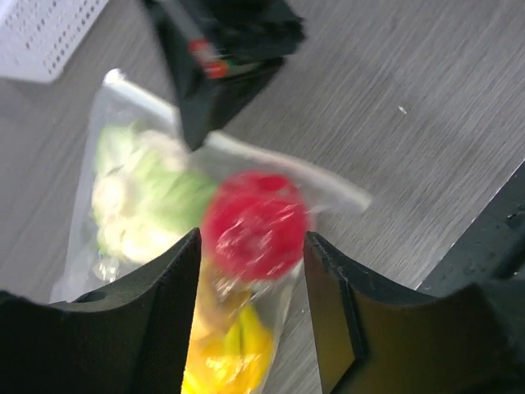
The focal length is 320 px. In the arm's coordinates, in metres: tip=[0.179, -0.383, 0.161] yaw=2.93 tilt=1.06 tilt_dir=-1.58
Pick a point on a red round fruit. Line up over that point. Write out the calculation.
Red round fruit: at (256, 220)
Spot straight below the gripper: (279, 239)
Error right in the image ≈ -0.012 m
Error up in the image ≈ 0.011 m
Image right, in the arm's axes = (cos(yaw), sin(yaw)) = (cos(2.93), sin(2.93)) = (-0.978, 0.210)
Image up, in the arm's axes = (-sin(yaw), cos(yaw)) = (-0.210, -0.978)
Move = error right × image right + error up × image up = -0.012 × (-0.978, 0.210) + 0.011 × (-0.210, -0.978) = (0.009, -0.013) m
Target = tip + move = (0.179, -0.383) + (0.009, -0.013) = (0.188, -0.396) m
Length of the move = √(0.009² + (-0.013)²) = 0.016 m
Lined up before the move (within 0.02 m)? 0.016 < 0.02, so yes
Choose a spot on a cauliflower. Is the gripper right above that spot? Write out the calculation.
Cauliflower: at (143, 193)
Spot straight below the gripper: (279, 239)
Error right in the image ≈ -0.115 m
Error up in the image ≈ 0.037 m
Image right, in the arm's axes = (cos(yaw), sin(yaw)) = (cos(2.93), sin(2.93)) = (-0.978, 0.210)
Image up, in the arm's axes = (-sin(yaw), cos(yaw)) = (-0.210, -0.978)
Move = error right × image right + error up × image up = -0.115 × (-0.978, 0.210) + 0.037 × (-0.210, -0.978) = (0.105, -0.060) m
Target = tip + move = (0.179, -0.383) + (0.105, -0.060) = (0.284, -0.443) m
Length of the move = √(0.105² + (-0.060)²) = 0.121 m
Lined up (within 0.02 m)? 0.121 ≥ 0.02, so no
